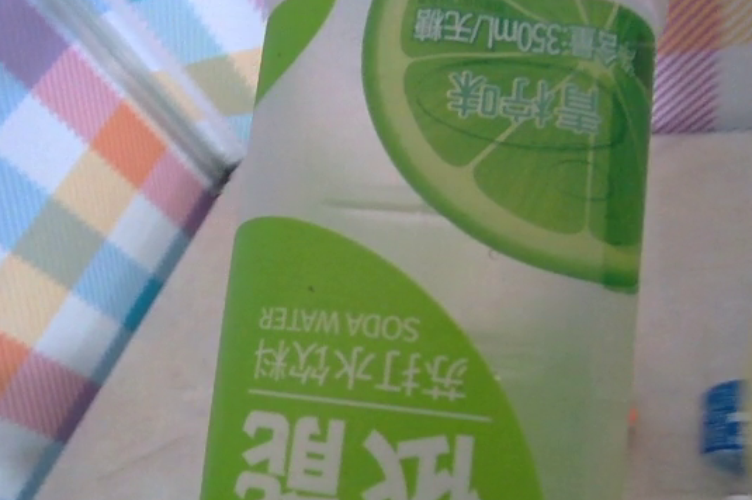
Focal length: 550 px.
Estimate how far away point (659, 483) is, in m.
0.383
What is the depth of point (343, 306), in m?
0.060
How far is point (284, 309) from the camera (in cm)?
6.2
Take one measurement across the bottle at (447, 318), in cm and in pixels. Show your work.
Physical size ≈ 4.7 cm
Endpoints: (228, 300), (632, 334)
Size in pixels = √((632 − 228)² + (334 − 300)²) = 405 px
